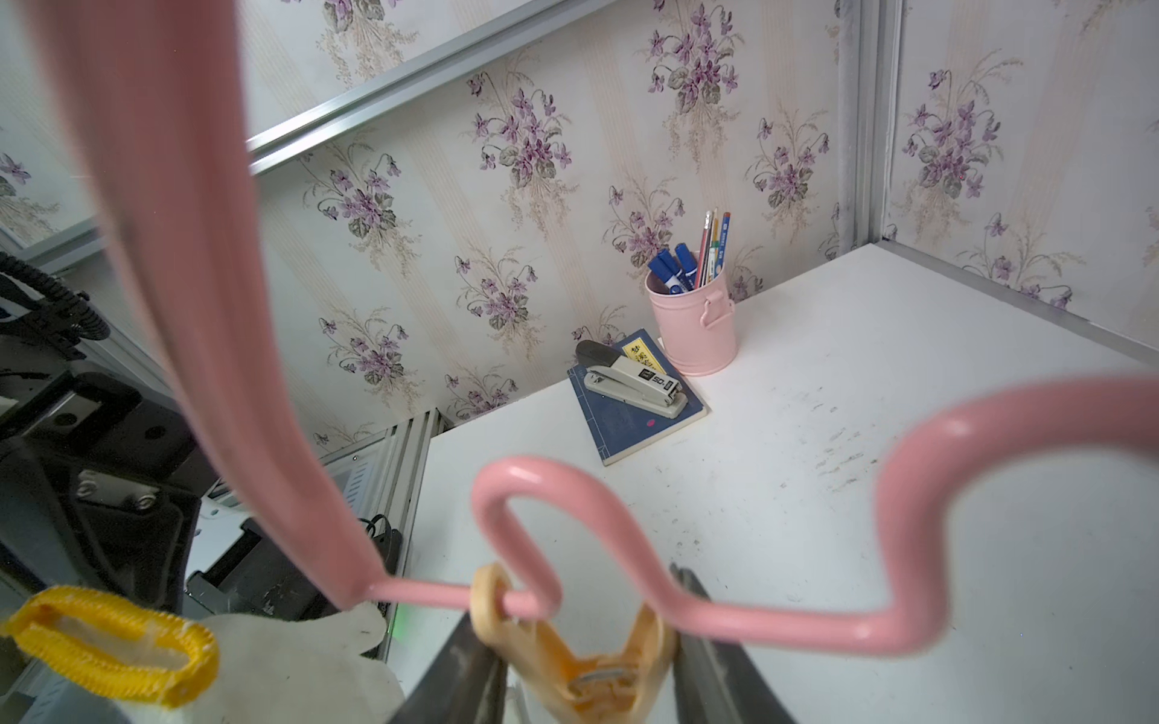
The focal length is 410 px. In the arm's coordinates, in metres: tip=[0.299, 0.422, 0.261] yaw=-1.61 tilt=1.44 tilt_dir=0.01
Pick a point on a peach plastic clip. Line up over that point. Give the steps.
Peach plastic clip: pixel (605, 689)
Spot straight below the gripper: (586, 591)
Offset right in the picture ≈ 0.000 m
Offset up in the picture ≈ -0.014 m
Picture right, in the arm's axes = (cos(yaw), sin(yaw)) = (cos(-1.61), sin(-1.61)) = (-0.039, -0.999)
Picture up, in the arm's axes = (-sin(yaw), cos(yaw)) = (0.999, -0.039)
Move = offset right × picture right + offset up × picture up = 0.000 × (-0.039, -0.999) + (-0.014) × (0.999, -0.039) = (-0.014, 0.001) m
New position = tip + move = (0.299, 0.422) + (-0.014, 0.001) = (0.285, 0.423) m
Length of the move = √((-0.014)² + 0.001²) = 0.014 m
Lined up before moving (within 0.02 m)? 0.014 < 0.02, so yes
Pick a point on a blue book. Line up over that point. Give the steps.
Blue book: pixel (625, 428)
Spot straight below the gripper: (586, 591)
Offset right in the picture ≈ -0.035 m (measured in the arm's xy plane; from this camera angle, the point appears right of the landing spot)
Offset up in the picture ≈ 0.299 m
Picture right, in the arm's axes = (cos(yaw), sin(yaw)) = (cos(-1.61), sin(-1.61)) = (-0.039, -0.999)
Picture up, in the arm's axes = (-sin(yaw), cos(yaw)) = (0.999, -0.039)
Move = offset right × picture right + offset up × picture up = -0.035 × (-0.039, -0.999) + 0.299 × (0.999, -0.039) = (0.300, 0.023) m
New position = tip + move = (0.299, 0.422) + (0.300, 0.023) = (0.599, 0.445) m
Length of the move = √(0.300² + 0.023²) = 0.301 m
Lined up before moving (within 0.02 m)? 0.301 ≥ 0.02, so no
